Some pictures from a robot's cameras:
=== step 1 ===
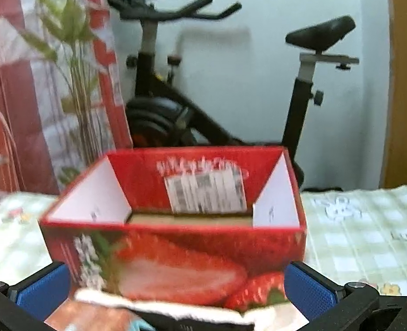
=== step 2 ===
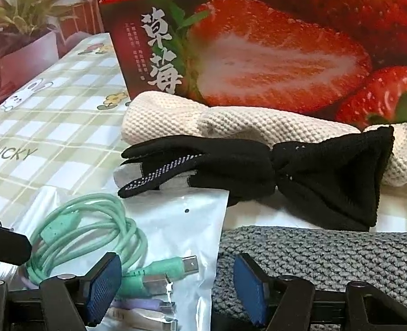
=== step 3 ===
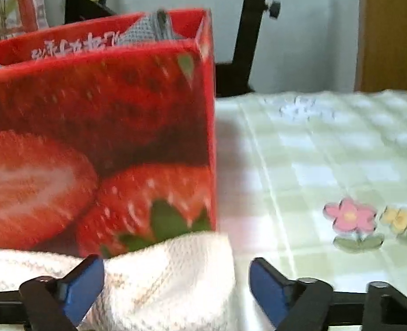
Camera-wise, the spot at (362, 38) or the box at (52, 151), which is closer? The box at (52, 151).
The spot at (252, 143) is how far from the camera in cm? 32.8 cm.
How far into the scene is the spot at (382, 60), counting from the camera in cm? 56.3 cm.
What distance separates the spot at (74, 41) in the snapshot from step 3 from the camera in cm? 34.0 cm.
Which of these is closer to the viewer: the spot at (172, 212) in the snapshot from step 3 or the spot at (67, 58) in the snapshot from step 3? The spot at (67, 58) in the snapshot from step 3.
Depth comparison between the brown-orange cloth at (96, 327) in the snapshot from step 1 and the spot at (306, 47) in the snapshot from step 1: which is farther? The spot at (306, 47) in the snapshot from step 1.
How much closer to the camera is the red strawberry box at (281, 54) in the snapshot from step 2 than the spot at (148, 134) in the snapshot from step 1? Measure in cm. 104.6 cm.
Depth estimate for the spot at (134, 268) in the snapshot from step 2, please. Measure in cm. 16.8 cm.
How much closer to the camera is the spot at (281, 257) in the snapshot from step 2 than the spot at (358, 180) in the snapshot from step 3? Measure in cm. 11.6 cm.
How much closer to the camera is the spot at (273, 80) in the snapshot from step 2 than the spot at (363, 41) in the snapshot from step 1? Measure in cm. 87.6 cm.
